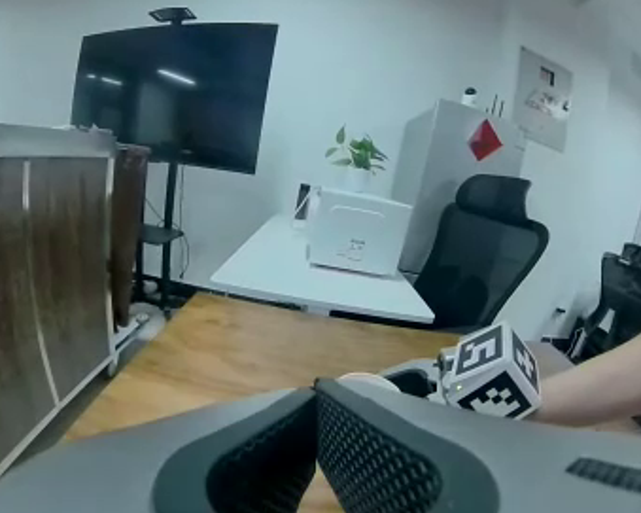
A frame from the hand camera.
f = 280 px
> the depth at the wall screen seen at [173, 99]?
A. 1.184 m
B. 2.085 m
A
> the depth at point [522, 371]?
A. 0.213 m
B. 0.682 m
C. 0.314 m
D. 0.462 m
A
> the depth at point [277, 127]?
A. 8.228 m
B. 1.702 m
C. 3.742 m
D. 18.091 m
B
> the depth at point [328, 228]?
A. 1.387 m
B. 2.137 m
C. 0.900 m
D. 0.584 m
C
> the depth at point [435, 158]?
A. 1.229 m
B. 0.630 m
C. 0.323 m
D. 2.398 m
A
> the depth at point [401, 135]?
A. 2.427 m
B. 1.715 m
B
